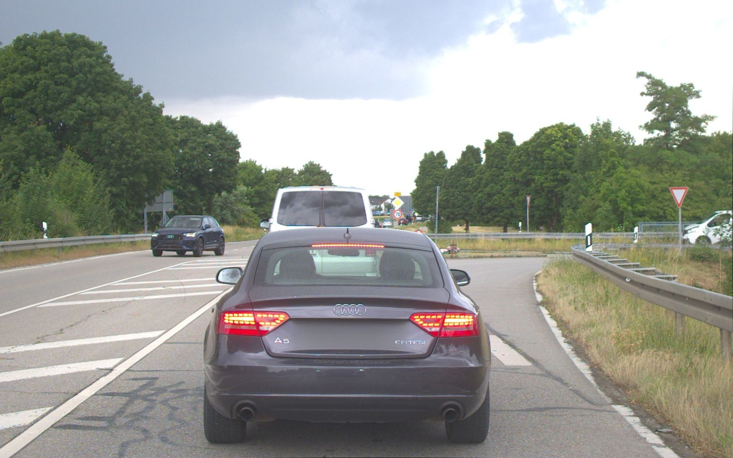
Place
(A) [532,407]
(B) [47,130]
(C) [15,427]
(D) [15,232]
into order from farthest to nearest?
1. (B) [47,130]
2. (D) [15,232]
3. (A) [532,407]
4. (C) [15,427]

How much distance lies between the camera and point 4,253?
38.2 m

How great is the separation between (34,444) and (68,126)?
6879 cm

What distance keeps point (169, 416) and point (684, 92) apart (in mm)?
70290

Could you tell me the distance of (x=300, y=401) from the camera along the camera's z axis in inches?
293

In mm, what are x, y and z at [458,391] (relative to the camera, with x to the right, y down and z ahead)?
(539, 950, 7483)

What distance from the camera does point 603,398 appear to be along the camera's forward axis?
1085cm

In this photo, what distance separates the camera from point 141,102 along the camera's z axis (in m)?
74.1

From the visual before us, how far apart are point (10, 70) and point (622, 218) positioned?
3579 centimetres

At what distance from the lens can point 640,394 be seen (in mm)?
10631

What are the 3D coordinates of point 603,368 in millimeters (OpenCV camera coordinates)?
(2345, 1398, 12799)

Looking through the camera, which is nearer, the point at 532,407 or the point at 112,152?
the point at 532,407

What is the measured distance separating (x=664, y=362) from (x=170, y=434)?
4.68 m

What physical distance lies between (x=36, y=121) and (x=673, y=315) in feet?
203

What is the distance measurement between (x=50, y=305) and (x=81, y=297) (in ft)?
6.29

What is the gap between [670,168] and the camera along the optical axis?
75908mm

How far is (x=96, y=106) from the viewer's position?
72.5 metres

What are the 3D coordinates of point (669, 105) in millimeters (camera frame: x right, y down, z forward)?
(18067, -6959, 77342)

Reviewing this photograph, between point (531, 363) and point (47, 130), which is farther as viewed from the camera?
point (47, 130)

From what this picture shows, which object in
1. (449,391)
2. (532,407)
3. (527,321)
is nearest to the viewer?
(449,391)

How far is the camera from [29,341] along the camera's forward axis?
15.2 m

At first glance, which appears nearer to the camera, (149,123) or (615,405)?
(615,405)

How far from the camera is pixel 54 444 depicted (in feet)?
28.1
